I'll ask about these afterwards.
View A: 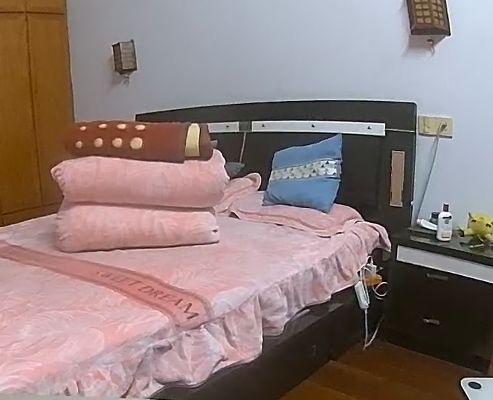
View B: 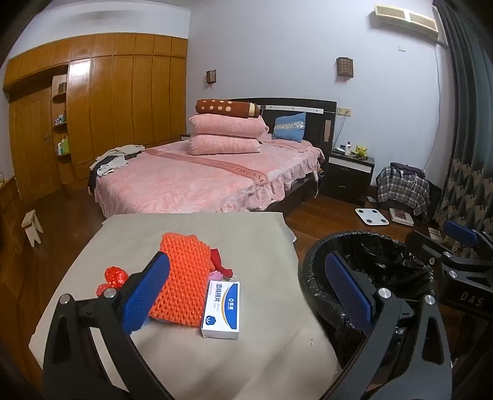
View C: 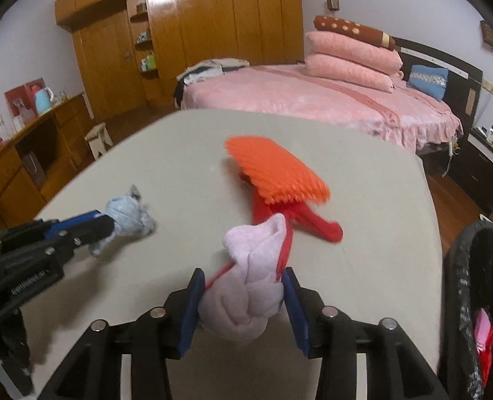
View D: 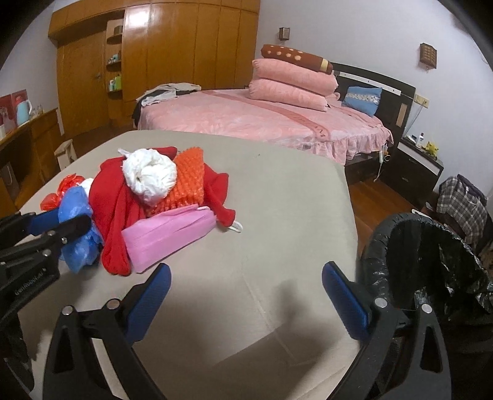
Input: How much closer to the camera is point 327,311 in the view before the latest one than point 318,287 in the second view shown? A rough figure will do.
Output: 0.2 metres
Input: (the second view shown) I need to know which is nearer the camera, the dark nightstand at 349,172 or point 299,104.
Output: the dark nightstand at 349,172
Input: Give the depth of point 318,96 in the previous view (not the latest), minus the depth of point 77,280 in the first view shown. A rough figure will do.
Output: -0.5 metres
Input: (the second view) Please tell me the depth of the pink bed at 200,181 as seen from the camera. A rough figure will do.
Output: 1.0 metres
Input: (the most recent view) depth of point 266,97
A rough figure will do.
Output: 1.2 metres
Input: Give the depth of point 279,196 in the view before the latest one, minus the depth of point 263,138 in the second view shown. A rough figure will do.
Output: -2.0 metres
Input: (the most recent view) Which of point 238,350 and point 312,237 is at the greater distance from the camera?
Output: point 312,237
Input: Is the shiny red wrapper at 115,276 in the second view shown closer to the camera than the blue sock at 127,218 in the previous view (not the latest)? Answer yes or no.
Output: no
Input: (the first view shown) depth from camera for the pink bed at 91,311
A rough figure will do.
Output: 1.0 metres
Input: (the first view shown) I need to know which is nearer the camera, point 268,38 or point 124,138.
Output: point 124,138
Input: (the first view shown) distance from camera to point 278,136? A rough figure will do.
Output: 2.5 metres
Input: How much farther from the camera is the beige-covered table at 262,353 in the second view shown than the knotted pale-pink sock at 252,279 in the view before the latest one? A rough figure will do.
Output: 0.1 metres
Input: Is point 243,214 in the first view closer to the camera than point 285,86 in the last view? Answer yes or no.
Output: no
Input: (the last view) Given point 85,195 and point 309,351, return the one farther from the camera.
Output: point 85,195
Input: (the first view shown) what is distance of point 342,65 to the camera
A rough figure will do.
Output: 2.3 metres
